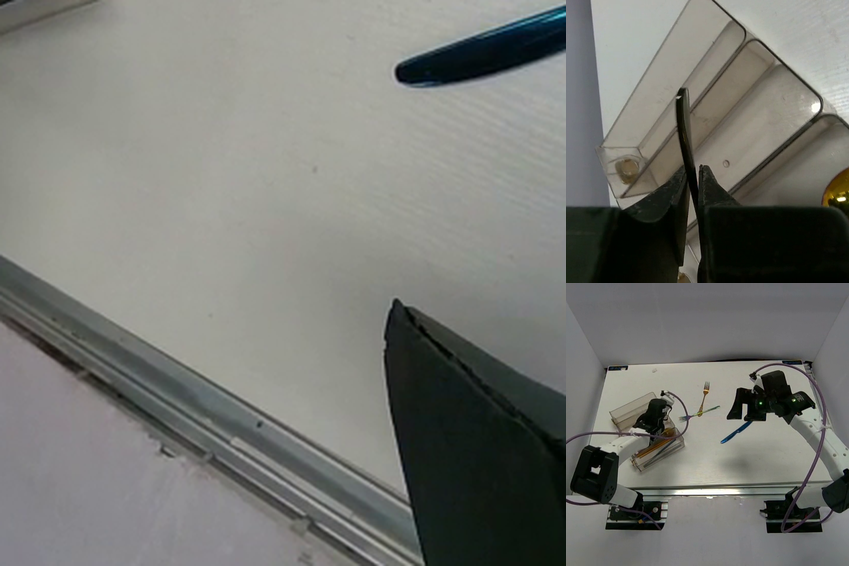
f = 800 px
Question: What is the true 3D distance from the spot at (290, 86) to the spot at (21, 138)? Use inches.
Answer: 7.1 inches or so.

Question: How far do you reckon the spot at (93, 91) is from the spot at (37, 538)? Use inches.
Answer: Roughly 12.3 inches in a straight line.

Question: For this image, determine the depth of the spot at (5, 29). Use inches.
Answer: Estimated at 16.9 inches.

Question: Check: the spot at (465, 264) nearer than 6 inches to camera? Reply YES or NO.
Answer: NO.

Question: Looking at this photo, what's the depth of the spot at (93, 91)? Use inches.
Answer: Roughly 16.8 inches.

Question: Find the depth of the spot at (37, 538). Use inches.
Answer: I'd estimate 21.5 inches.

